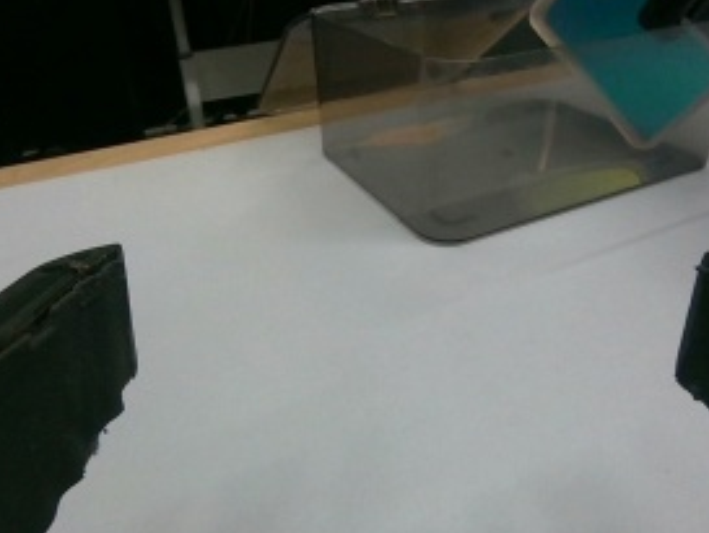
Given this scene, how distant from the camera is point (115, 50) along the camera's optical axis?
1.506 m

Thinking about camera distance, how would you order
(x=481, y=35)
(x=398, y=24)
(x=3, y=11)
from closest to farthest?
(x=398, y=24) → (x=481, y=35) → (x=3, y=11)

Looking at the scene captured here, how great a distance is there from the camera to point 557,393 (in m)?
0.217

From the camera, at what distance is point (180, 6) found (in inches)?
60.01

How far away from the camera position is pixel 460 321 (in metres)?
0.254

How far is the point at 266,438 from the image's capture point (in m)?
0.205

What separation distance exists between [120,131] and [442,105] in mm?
1589

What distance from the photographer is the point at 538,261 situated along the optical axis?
0.290 metres

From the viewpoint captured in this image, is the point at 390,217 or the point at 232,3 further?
the point at 232,3

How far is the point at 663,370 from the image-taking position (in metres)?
0.225

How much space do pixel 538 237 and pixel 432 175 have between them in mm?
74

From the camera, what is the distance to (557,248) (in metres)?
0.300

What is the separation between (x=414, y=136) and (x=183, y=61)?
151.1 centimetres

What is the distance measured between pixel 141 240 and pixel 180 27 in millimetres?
1427

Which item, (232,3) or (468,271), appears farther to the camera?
(232,3)

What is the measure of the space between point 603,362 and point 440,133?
125mm

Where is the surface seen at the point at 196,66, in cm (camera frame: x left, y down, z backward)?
(47.2, -59.7, -166.2)

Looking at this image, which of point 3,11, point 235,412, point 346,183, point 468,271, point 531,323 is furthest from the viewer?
point 3,11

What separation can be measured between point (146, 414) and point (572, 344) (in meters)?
0.175

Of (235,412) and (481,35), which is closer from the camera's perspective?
(235,412)

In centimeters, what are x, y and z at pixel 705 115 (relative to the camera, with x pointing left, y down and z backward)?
(-21.6, -9.3, -34.2)

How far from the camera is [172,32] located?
1572 millimetres

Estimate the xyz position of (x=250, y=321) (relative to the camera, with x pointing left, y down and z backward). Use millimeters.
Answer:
(47, 25, -259)
